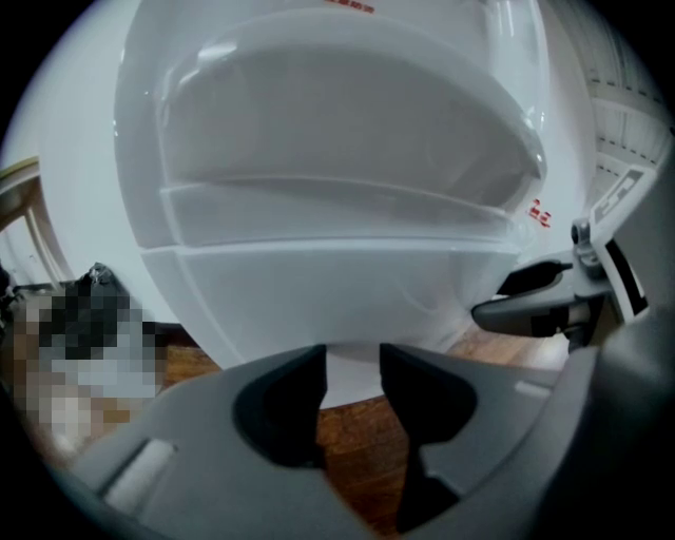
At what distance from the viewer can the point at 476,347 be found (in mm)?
389

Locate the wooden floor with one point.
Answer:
[353, 432]

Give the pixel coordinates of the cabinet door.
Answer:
(315,300)

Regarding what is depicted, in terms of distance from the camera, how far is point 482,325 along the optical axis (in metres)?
0.115

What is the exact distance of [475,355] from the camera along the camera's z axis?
1.202ft

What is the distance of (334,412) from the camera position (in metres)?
0.258
